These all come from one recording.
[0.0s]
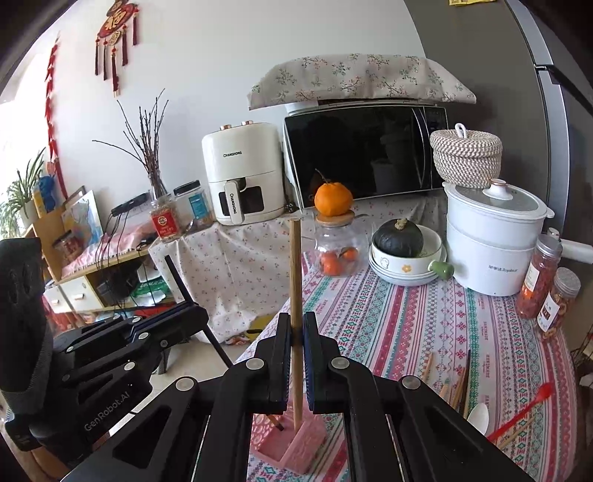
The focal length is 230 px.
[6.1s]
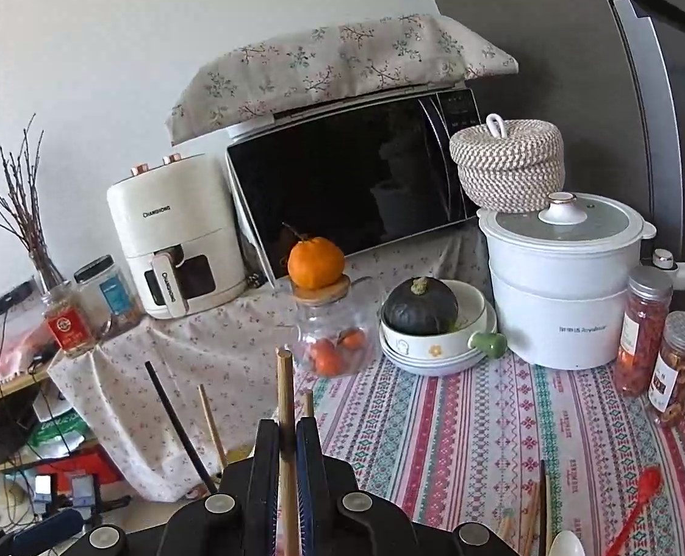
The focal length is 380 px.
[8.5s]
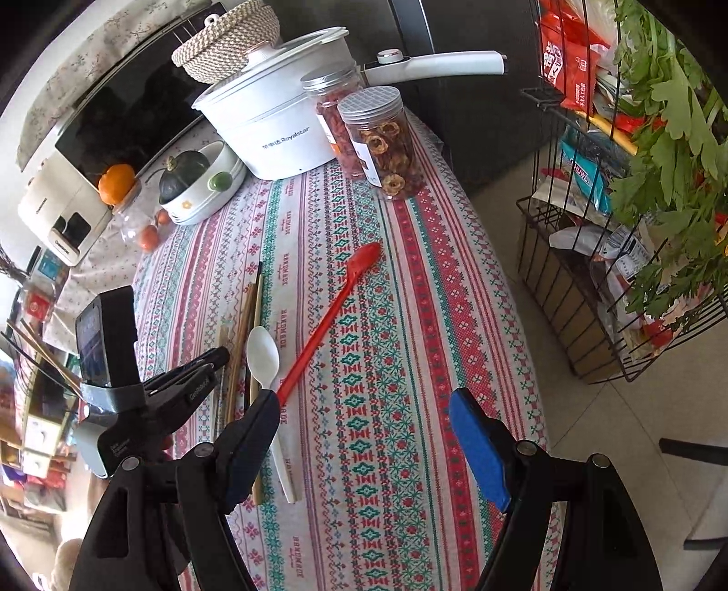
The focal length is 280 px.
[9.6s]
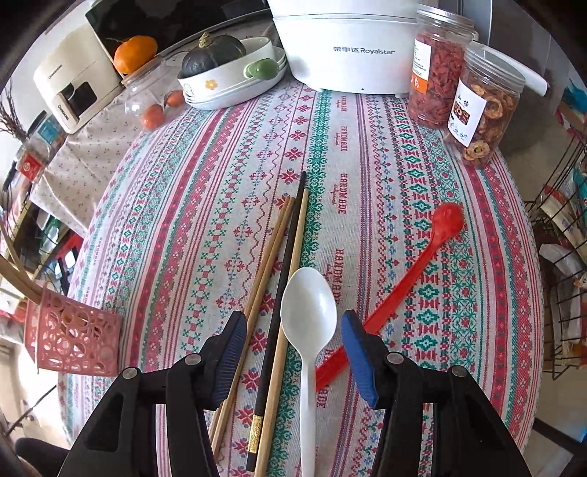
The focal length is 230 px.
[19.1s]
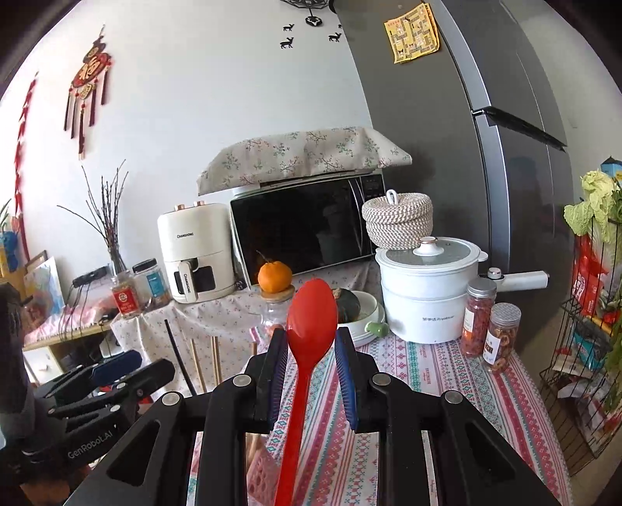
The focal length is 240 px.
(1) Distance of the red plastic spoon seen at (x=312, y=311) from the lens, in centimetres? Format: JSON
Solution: {"estimate_cm": 12.6}
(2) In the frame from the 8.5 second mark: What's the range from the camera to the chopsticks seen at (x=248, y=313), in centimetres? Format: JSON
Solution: {"estimate_cm": 27.8}
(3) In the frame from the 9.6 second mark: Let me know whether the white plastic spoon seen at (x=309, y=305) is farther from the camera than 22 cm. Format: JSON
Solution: {"estimate": false}
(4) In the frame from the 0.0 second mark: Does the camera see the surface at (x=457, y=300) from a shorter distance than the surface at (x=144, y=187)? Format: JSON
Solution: {"estimate": true}
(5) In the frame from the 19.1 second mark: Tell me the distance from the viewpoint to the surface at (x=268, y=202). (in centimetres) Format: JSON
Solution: {"estimate_cm": 59.0}
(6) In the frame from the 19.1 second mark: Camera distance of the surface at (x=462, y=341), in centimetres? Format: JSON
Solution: {"estimate_cm": 38.4}
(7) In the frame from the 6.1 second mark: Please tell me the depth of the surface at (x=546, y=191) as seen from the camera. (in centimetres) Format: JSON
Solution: {"estimate_cm": 43.1}
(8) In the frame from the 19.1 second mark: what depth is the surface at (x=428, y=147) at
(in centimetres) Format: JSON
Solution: {"estimate_cm": 61.7}
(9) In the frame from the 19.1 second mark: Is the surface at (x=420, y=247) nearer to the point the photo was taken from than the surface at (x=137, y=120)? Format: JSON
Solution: {"estimate": true}
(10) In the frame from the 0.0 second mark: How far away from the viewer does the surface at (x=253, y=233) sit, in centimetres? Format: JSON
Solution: {"estimate_cm": 64.4}
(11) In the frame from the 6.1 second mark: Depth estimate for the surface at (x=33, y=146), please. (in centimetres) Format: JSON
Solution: {"estimate_cm": 67.9}
